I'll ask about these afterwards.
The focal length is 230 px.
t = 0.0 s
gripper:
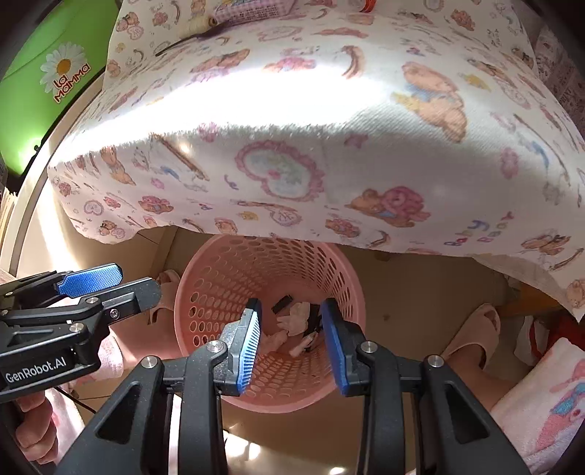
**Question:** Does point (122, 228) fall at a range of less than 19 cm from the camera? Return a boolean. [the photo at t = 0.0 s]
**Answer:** False

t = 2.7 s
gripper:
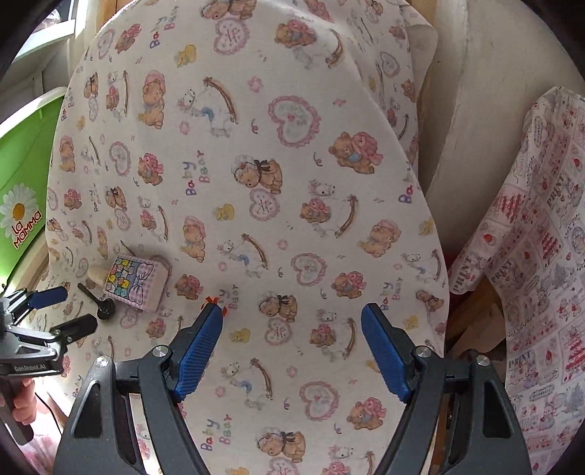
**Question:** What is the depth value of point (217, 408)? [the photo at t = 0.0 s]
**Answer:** 5.1 cm

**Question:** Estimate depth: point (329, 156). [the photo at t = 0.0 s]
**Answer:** 6.7 cm

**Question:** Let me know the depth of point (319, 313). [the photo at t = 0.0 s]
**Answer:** 43.9 cm

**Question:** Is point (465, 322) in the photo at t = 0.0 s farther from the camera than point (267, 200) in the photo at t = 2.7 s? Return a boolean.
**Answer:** True

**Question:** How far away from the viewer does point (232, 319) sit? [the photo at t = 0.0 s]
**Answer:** 38.8 cm

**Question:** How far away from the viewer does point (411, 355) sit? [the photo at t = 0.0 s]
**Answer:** 37.4 cm

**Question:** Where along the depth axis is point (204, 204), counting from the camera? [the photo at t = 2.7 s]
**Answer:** 17.8 cm

